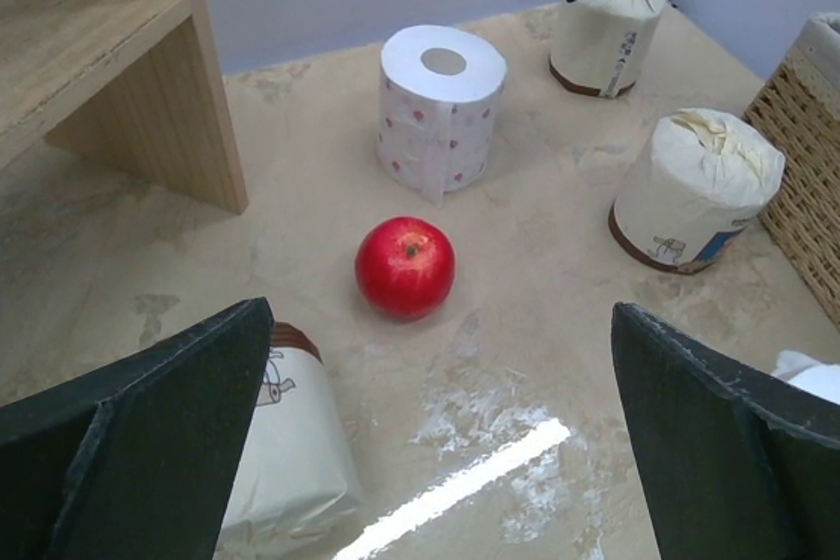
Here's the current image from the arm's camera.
> So, the bare white roll near [443, 76] or the red apple, which would you say is farther from the gripper's fingertips?
bare white roll
> Does the cream-wrapped paper towel roll near [705, 176] fall outside a 30 inches radius around the gripper's fingertips? Yes or no?
No
